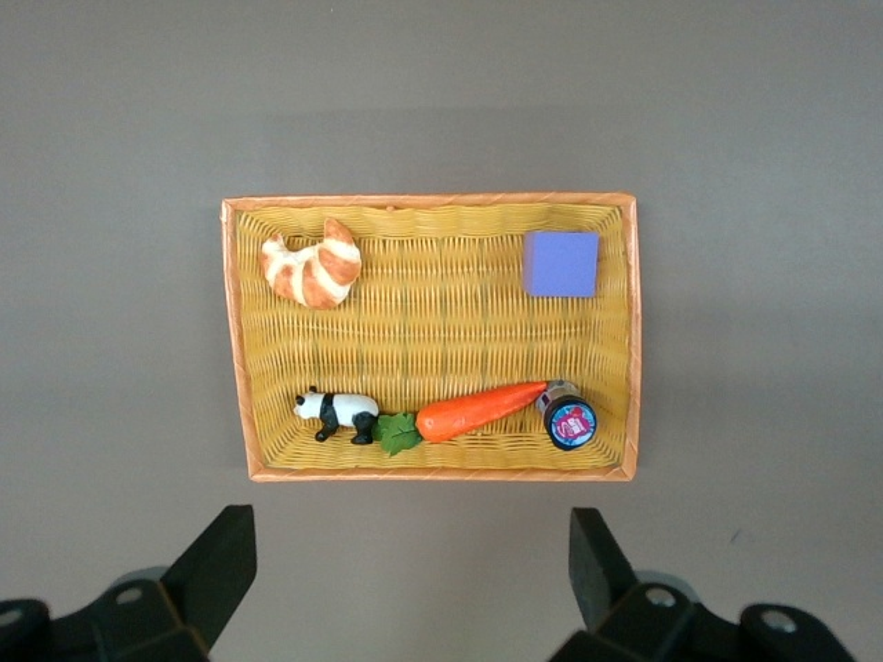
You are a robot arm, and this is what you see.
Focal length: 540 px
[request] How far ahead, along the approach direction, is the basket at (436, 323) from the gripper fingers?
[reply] 418 millimeters more.
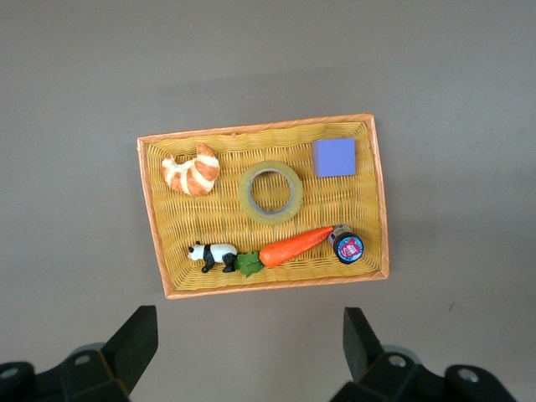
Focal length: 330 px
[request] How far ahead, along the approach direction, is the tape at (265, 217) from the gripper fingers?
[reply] 417 millimeters more.
